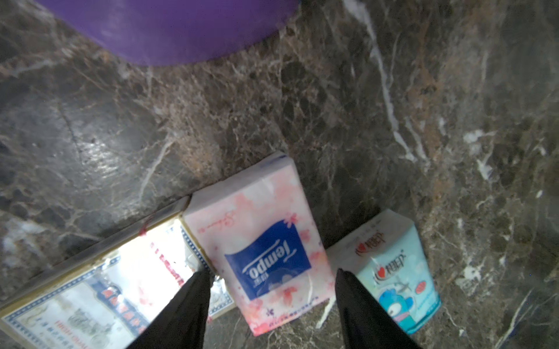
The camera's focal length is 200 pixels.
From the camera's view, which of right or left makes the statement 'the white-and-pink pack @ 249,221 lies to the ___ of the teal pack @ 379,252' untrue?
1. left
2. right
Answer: 2
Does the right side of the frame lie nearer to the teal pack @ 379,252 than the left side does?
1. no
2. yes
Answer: 2
